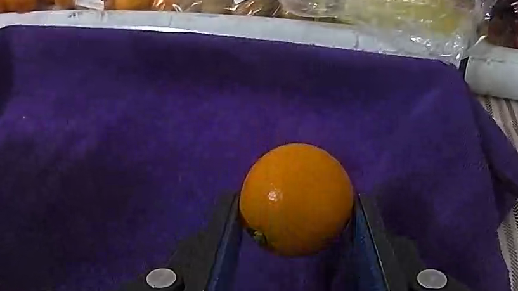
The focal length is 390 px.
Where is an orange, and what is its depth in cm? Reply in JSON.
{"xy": [297, 193], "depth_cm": 10.3}
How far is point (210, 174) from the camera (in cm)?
18.4
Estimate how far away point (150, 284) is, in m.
0.072
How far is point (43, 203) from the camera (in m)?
0.167
